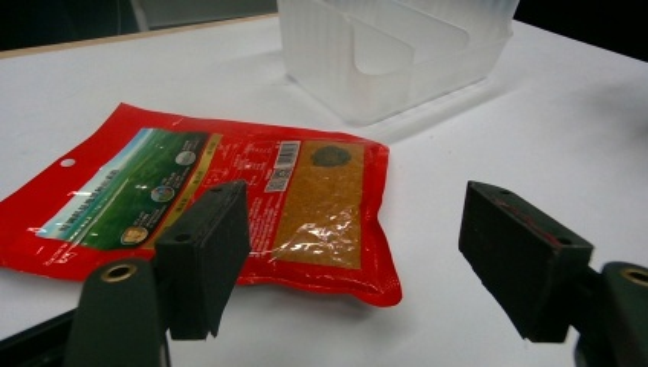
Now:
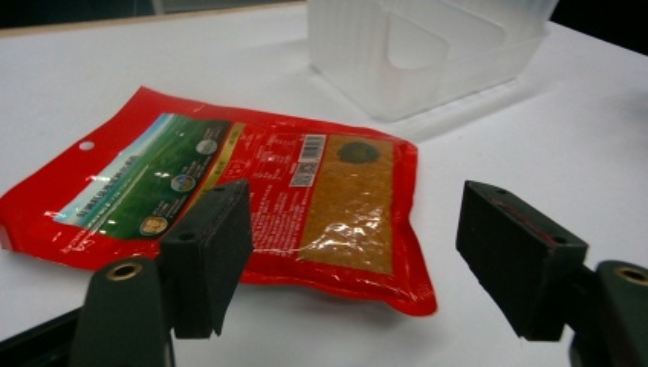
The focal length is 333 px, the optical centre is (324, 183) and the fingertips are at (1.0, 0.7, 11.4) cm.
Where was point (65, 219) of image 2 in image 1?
[47, 234]
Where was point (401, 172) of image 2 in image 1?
[371, 172]
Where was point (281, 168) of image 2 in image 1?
[257, 175]
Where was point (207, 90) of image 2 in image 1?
[186, 104]
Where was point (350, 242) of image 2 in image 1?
[321, 241]
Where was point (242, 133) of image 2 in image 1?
[219, 144]
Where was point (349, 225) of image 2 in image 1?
[320, 225]
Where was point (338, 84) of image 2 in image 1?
[313, 92]
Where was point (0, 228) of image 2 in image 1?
out of view
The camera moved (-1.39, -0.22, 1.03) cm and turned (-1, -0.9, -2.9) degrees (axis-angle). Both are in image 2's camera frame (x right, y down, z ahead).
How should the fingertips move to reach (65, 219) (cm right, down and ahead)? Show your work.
Match in image 1: (47, 234)
Lens distortion: small
Without the rotation = (47, 234) rotated by (1, 0.9, 2.9) degrees = (54, 214)
Parallax in x = 54 - 65 = -11 px
Pixels from centre = 54 - 324 = -270 px
Depth = (focal length * move right - pixels from centre * move ahead) / parallax = (333 * (-1.39) - (-270) * 1.03) / (-11) = (-462.87 - (-278.1)) / (-11) = -184.77 / (-11) = 16.8 cm
Right of the camera = (x - centre x) * depth / focal length = (65 - 324) * 16.8 / 333 = -13.1 cm
Down from the camera = (y - centre y) * depth / focal length = (219 - 183) * 16.8 / 333 = 1.8 cm
Offset = (right, down, depth) - fingertips = (-13.1, 1.8, 16.8) - (1.0, 0.7, 11.4) = (-14.1, 1.1, 5.4) cm
Between the fingers? no
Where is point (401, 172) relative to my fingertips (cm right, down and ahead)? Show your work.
Match in image 1: (371, 172)
Lens distortion: small
Without the rotation = (371, 172) rotated by (1, 0.9, 2.9) degrees = (377, 169)
Parallax in x = 377 - 401 = -24 px
Pixels from centre = 377 - 324 = 53 px
Depth = (focal length * move right - pixels from centre * move ahead) / parallax = (333 * (-1.39) - 53 * 1.03) / (-24) = (-462.87 - 54.59) / (-24) = -517.46 / (-24) = 21.6 cm
Right of the camera = (x - centre x) * depth / focal length = (401 - 324) * 21.6 / 333 = 5.0 cm
Down from the camera = (y - centre y) * depth / focal length = (172 - 183) * 21.6 / 333 = -0.7 cm
Offset = (right, down, depth) - fingertips = (5.0, -0.7, 21.6) - (1.0, 0.7, 11.4) = (4.0, -1.4, 10.2) cm
Between the fingers? no
